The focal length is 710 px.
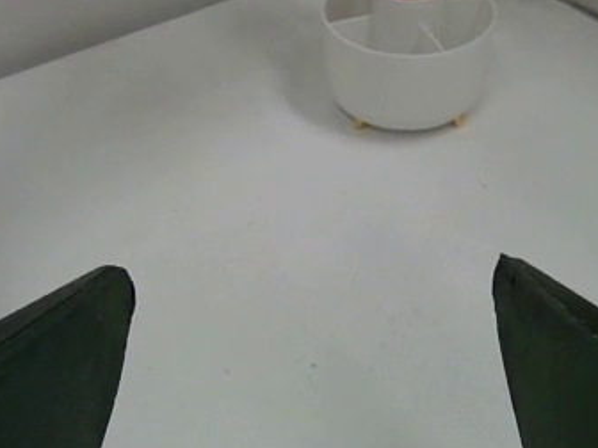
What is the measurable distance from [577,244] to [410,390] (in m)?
0.180

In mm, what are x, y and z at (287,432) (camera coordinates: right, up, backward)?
(-7, -127, -435)

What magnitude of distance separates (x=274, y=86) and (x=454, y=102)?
185 mm

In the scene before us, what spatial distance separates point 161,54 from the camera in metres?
0.730

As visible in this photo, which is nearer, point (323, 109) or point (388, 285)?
point (388, 285)

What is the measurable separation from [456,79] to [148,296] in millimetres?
296

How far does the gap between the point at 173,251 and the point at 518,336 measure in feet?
1.424

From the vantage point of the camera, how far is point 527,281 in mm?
125

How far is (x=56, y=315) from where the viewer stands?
0.379 ft

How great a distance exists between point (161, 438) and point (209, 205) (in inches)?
7.82

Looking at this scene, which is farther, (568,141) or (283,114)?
(283,114)

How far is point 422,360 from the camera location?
46.2 cm

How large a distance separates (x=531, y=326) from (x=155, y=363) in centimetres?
38.5

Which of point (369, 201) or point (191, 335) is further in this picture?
point (369, 201)

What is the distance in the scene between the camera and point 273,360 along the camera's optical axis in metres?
0.470

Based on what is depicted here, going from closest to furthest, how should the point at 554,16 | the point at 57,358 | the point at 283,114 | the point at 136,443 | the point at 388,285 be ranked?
the point at 57,358 → the point at 136,443 → the point at 388,285 → the point at 283,114 → the point at 554,16

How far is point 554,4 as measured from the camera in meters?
0.757

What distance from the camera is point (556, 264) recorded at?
1.670ft

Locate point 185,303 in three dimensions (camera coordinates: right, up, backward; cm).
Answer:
(-8.0, -5.6, -50.8)

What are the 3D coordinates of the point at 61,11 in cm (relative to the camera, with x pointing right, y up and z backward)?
(-24.8, 22.3, -73.6)

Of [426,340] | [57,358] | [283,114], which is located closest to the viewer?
[57,358]

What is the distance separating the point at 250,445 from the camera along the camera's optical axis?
43.2cm

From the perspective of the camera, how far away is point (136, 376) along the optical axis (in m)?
0.469
